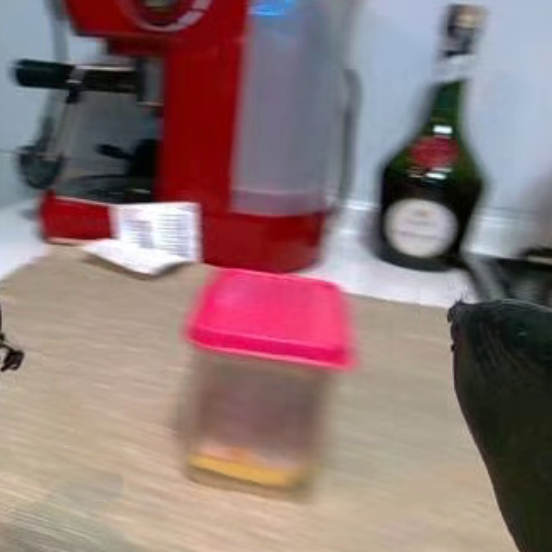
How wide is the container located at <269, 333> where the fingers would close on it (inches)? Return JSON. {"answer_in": 2.0}
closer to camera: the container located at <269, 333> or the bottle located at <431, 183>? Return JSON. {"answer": "container"}
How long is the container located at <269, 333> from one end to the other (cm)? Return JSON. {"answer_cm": 9.4}
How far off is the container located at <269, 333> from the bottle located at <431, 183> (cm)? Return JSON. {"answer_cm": 42.6}
